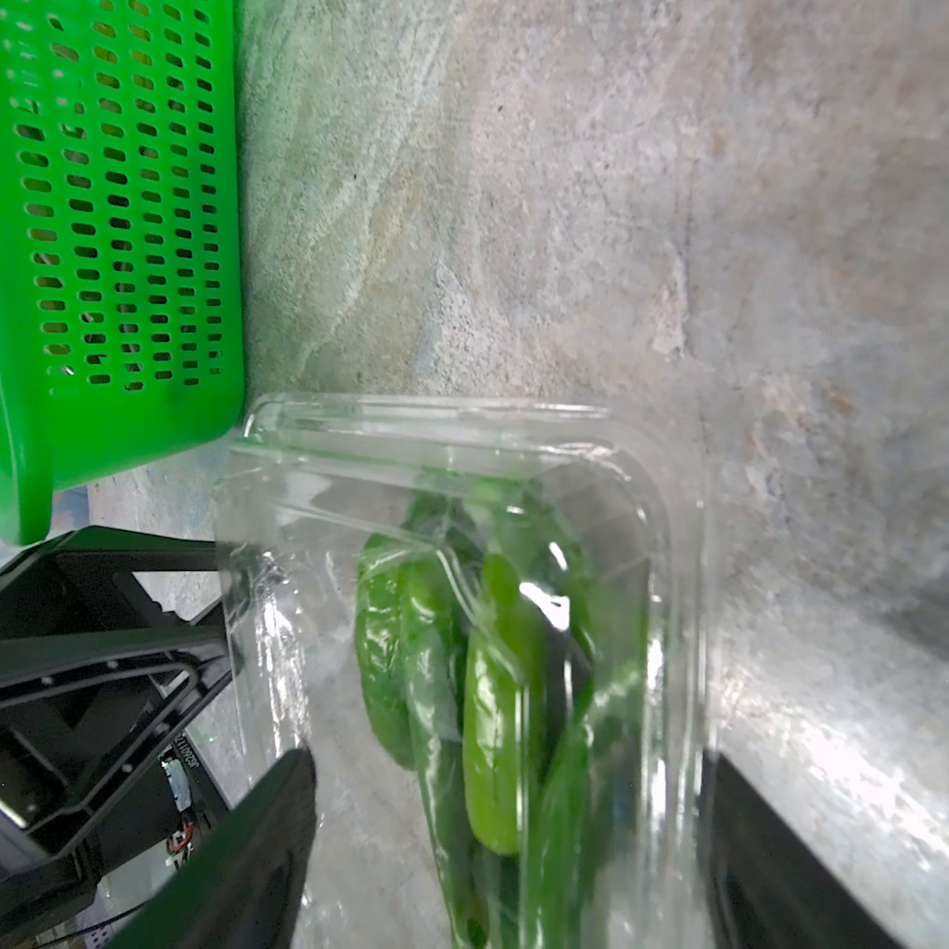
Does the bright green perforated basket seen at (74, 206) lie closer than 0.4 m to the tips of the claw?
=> Yes
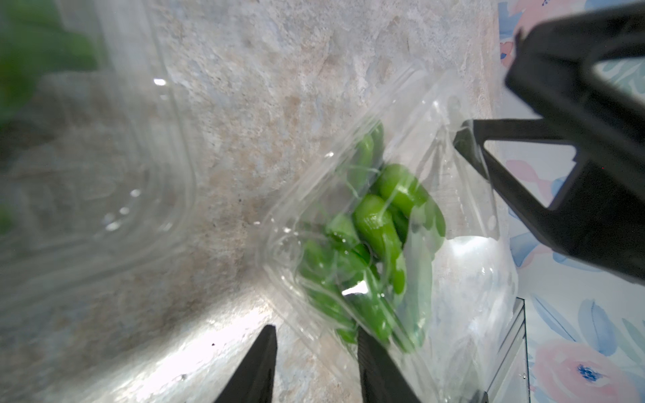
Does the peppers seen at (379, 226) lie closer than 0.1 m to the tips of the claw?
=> Yes
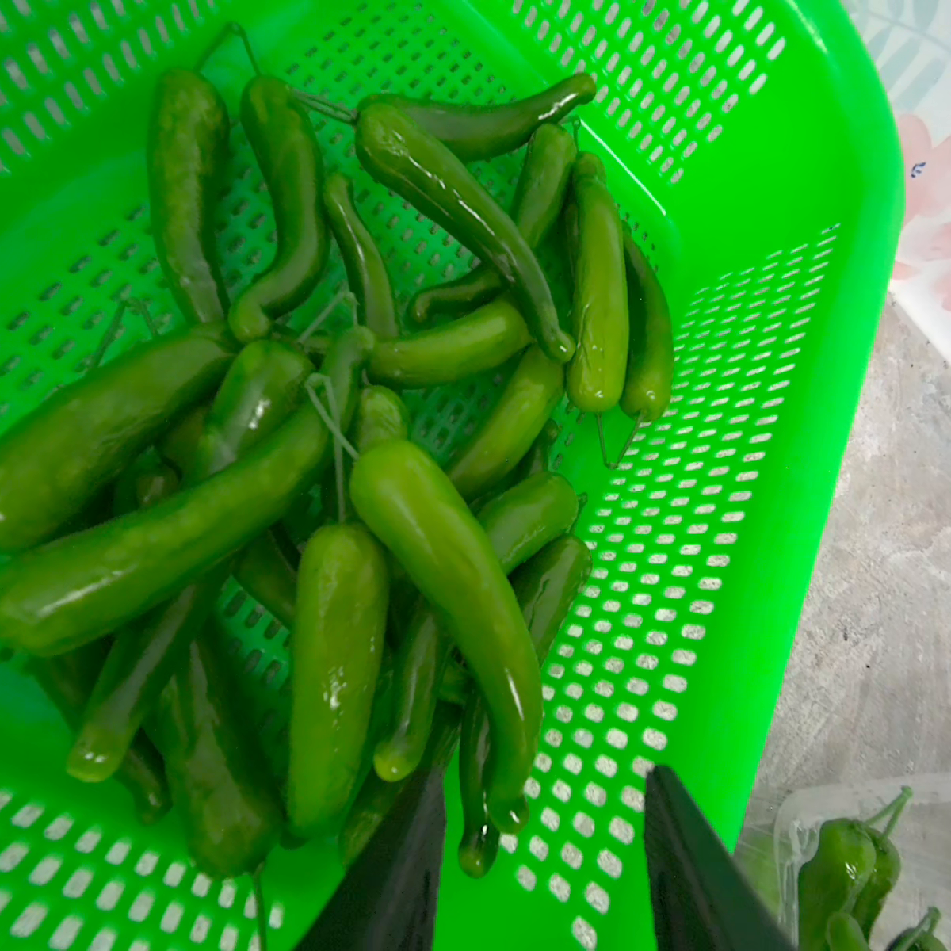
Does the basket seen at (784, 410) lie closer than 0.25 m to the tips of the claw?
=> Yes
